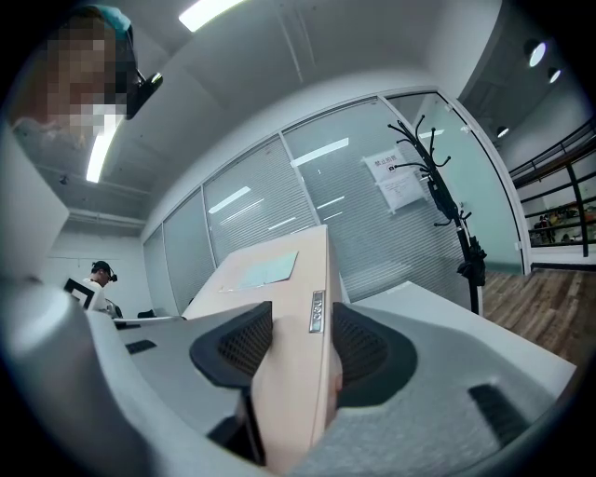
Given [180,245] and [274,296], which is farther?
[180,245]

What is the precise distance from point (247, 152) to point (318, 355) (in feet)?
5.14

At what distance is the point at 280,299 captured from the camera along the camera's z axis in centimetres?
12.6

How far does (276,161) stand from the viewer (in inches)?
45.42

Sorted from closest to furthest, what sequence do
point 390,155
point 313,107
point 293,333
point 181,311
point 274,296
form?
point 293,333 < point 274,296 < point 390,155 < point 313,107 < point 181,311

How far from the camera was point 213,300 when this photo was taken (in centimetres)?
14.9

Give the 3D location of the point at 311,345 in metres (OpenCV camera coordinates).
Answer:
(0.010, 0.086, 0.090)

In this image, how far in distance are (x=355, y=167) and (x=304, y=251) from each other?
3.406ft

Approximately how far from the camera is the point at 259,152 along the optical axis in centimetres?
122.1

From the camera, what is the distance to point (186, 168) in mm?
1537

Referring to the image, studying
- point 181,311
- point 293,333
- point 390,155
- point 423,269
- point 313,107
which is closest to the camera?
point 293,333

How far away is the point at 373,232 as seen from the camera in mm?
887

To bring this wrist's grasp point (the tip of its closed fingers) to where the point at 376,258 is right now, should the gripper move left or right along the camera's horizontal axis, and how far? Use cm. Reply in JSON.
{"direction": "right", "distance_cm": 53.5}

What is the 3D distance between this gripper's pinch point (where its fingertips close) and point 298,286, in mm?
25

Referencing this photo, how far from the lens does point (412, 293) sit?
602 millimetres

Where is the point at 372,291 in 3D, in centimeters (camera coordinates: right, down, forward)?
(50.9, 39.4, 85.3)

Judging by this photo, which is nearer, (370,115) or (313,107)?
(370,115)

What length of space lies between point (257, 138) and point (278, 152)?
0.34 metres

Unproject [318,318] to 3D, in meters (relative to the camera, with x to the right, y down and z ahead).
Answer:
(0.016, 0.070, 0.104)

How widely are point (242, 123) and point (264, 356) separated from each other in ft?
6.48

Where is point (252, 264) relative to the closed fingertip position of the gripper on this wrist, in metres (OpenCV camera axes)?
(-0.056, -0.012, 0.076)

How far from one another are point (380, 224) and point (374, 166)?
43.5 cm

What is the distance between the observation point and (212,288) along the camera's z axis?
168 millimetres

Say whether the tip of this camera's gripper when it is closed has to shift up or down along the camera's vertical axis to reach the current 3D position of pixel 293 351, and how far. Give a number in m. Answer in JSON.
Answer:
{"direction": "down", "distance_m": 0.039}

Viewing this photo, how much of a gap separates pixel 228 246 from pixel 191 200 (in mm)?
886

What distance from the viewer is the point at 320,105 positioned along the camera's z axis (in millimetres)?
1069

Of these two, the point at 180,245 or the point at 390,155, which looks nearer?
the point at 390,155
